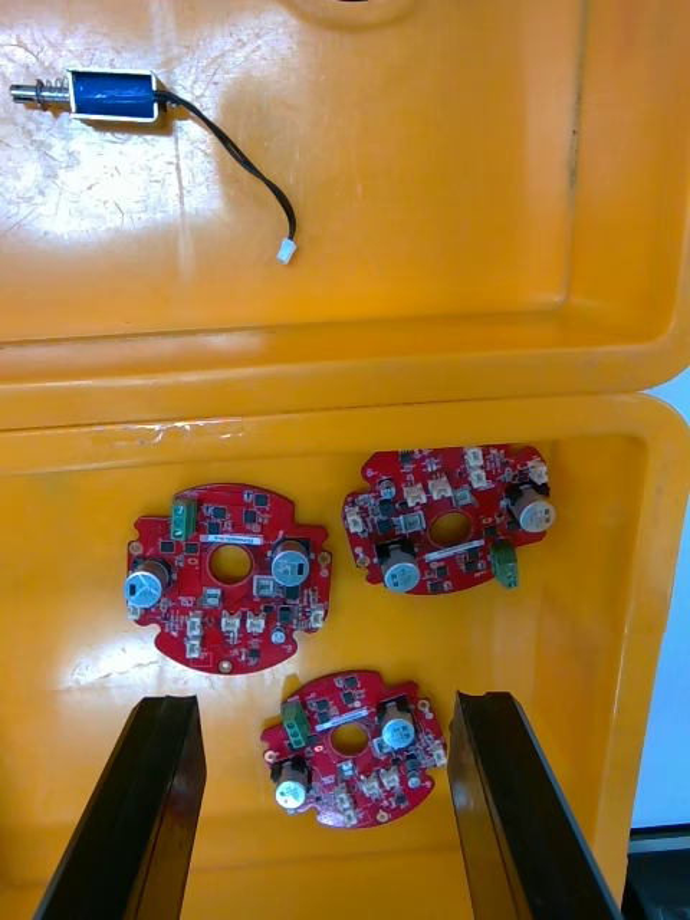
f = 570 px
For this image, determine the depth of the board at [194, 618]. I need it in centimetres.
25.6 centimetres
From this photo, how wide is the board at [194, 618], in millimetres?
88 millimetres
